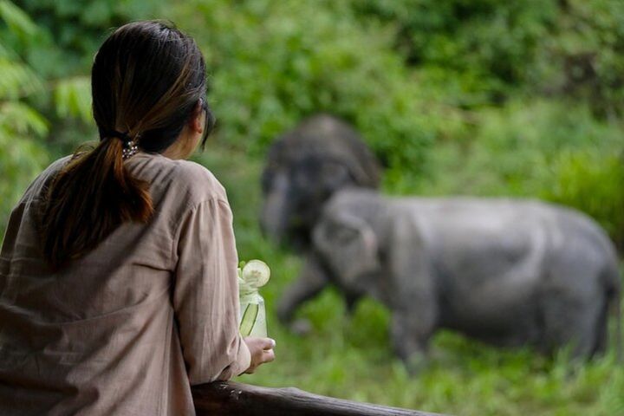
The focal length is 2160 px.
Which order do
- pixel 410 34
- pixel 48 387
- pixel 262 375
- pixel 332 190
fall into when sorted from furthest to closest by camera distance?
pixel 410 34 > pixel 332 190 > pixel 262 375 > pixel 48 387

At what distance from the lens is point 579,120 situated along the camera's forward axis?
1783 centimetres

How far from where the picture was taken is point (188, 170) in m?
3.22

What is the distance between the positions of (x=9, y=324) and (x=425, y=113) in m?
16.0

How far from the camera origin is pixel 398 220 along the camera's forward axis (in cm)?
1274

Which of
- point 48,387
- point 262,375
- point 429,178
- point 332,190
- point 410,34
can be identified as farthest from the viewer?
point 410,34

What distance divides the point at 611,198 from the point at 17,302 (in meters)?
12.6

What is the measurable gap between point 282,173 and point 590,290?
2860mm

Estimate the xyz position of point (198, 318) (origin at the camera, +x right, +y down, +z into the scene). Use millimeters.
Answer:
(-166, 163, 3178)

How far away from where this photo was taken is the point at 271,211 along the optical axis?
1449 centimetres

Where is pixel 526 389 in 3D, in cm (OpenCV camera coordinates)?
(112, 95, 1130)

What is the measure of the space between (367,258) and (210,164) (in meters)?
2.79

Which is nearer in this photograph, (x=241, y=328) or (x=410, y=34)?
(x=241, y=328)

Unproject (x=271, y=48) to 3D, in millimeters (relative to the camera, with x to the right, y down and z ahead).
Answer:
(-303, -1195, 16219)

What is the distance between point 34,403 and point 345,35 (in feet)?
47.2

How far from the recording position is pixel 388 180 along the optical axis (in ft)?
58.6

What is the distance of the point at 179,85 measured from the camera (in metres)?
3.28

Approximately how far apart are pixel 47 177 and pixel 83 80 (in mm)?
5453

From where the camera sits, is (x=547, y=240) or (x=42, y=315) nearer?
(x=42, y=315)

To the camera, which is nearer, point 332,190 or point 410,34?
point 332,190

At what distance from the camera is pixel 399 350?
40.8 feet

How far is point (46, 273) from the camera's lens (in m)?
3.28

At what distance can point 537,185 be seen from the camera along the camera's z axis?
17.7 m
